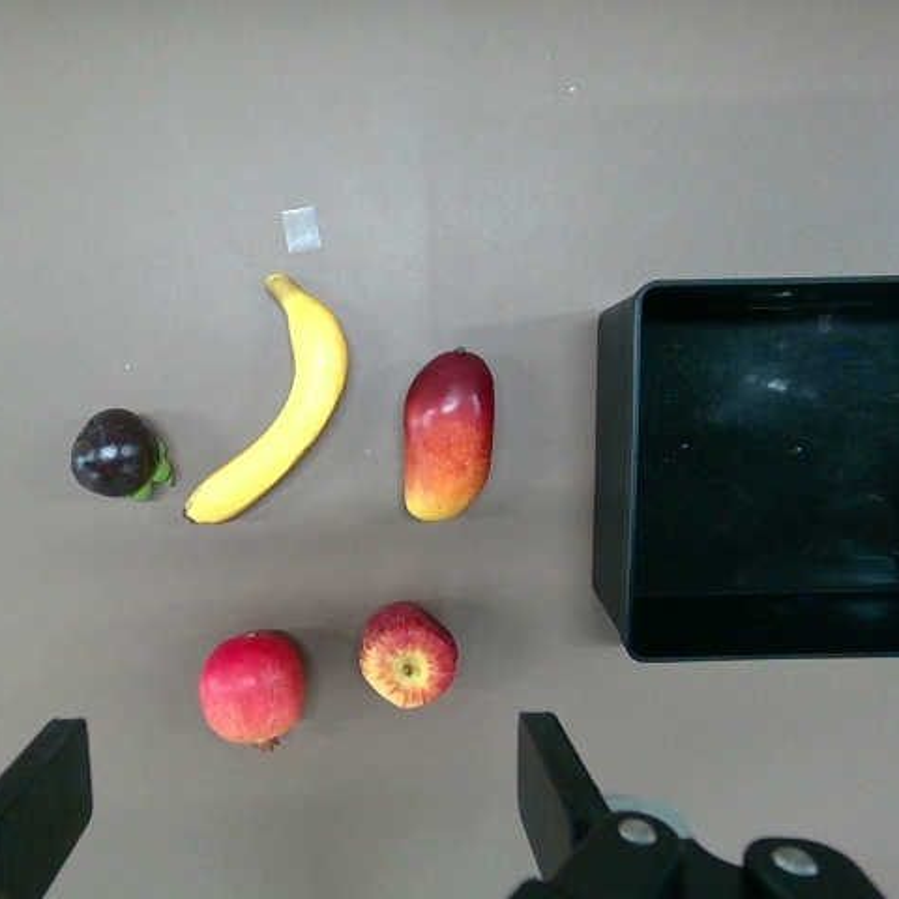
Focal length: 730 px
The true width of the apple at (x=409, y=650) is 7.1 cm.
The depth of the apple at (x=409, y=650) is 50.4 cm.
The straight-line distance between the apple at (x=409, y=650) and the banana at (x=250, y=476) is 16.5 cm.
